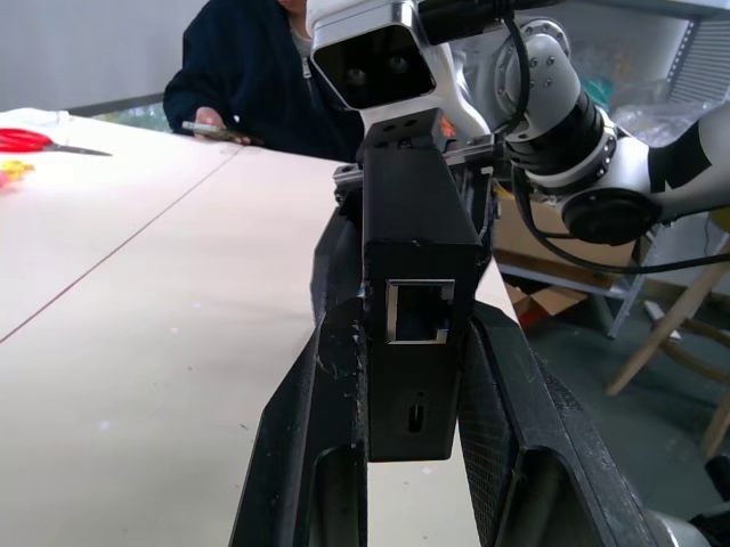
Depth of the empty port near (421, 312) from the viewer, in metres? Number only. 0.084
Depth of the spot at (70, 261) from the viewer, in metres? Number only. 0.391
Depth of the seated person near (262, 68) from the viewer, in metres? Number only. 0.890
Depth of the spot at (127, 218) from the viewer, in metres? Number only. 0.478
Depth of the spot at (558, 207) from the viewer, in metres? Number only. 0.333
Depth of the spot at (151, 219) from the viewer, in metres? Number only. 0.484
